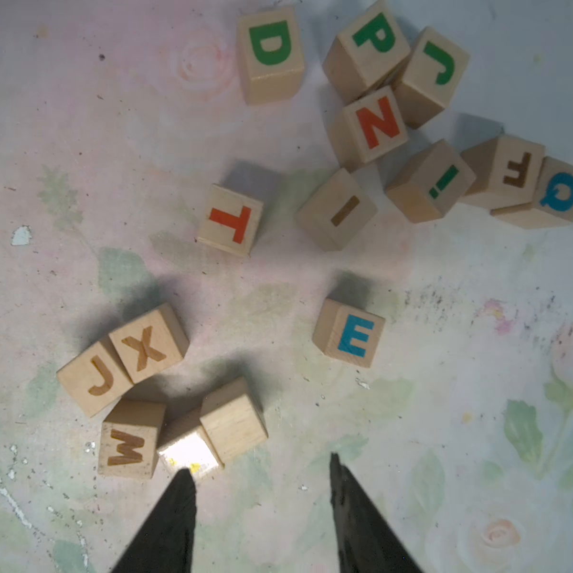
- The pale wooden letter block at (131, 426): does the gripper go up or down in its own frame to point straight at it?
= down
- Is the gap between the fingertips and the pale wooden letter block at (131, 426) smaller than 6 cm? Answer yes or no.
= no
